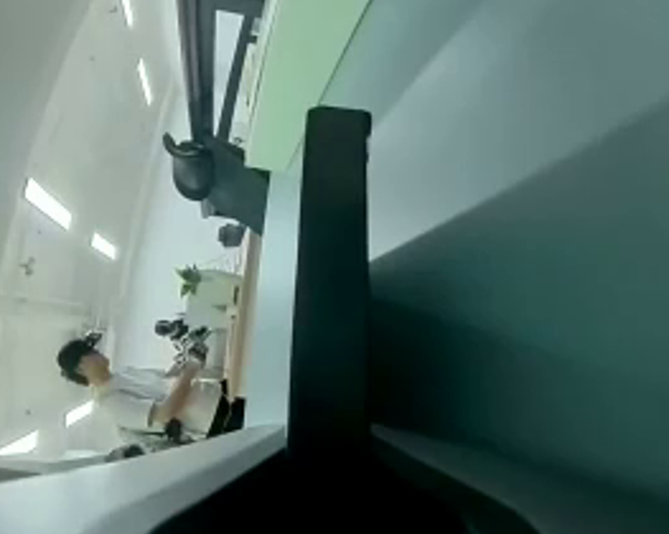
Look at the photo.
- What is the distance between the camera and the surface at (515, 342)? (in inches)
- Roughly 2.9 in.
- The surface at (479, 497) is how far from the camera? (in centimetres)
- Roughly 6.8 cm from the viewpoint.
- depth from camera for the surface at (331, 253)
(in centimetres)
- 9.4 cm.
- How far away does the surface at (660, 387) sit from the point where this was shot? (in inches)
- Depth: 1.7 in.
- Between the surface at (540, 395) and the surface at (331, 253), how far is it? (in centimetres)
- About 5.6 cm apart.
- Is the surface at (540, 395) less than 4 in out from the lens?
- yes
